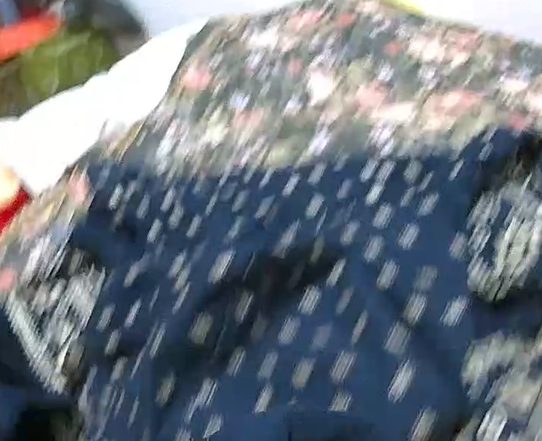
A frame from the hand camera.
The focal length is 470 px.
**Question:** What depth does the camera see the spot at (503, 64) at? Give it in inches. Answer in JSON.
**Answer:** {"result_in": 22.8}

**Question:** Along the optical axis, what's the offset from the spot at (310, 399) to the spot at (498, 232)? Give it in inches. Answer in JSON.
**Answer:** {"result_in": 2.1}

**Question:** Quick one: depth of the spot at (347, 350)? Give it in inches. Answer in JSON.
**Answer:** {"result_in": 9.3}

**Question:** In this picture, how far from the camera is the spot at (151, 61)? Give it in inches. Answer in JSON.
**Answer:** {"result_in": 31.9}

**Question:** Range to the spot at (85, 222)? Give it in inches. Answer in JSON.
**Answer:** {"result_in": 16.9}

